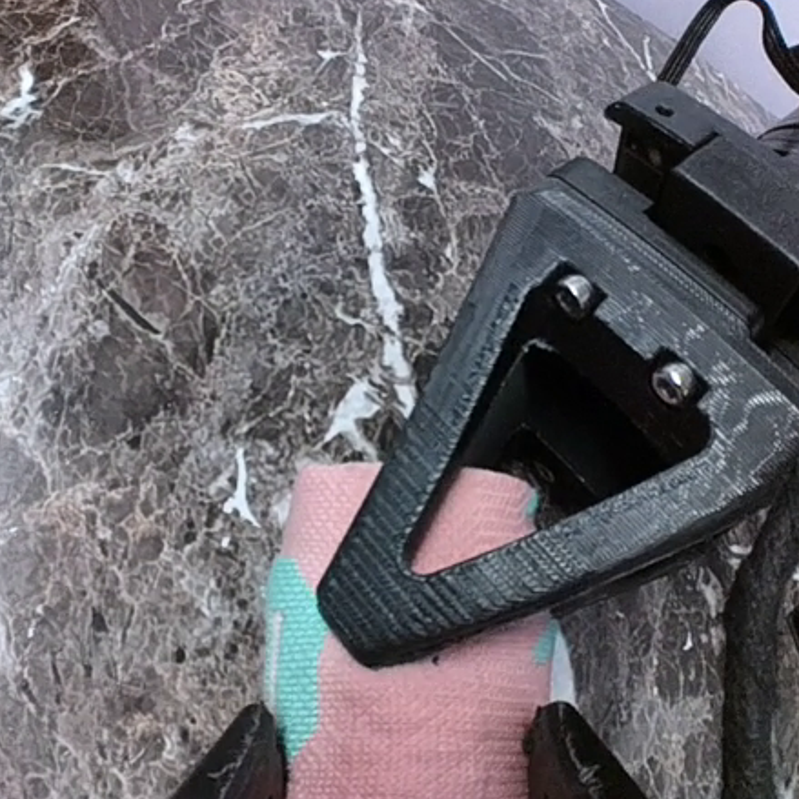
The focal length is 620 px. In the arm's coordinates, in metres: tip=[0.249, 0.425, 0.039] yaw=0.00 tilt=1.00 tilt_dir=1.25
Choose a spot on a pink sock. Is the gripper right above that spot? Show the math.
Pink sock: at (404, 748)
Going straight down, the gripper lands at: (407, 737)
Offset right in the image: about -0.006 m
Offset up in the image: about -0.002 m
Image right, in the arm's axes = (cos(yaw), sin(yaw)) = (cos(0.00), sin(0.00)) = (1.000, 0.000)
Image up, in the arm's axes = (-sin(yaw), cos(yaw)) = (0.000, 1.000)
Move = offset right * image right + offset up * image up = -0.006 * (1.000, 0.000) + (-0.002) * (0.000, 1.000) = (-0.006, -0.002) m
New position = tip + move = (0.249, 0.425) + (-0.006, -0.002) = (0.243, 0.423) m
Length of the move = sqrt((-0.006)^2 + (-0.002)^2) = 0.006 m
Lined up (within 0.02 m)? 0.006 < 0.02, so yes
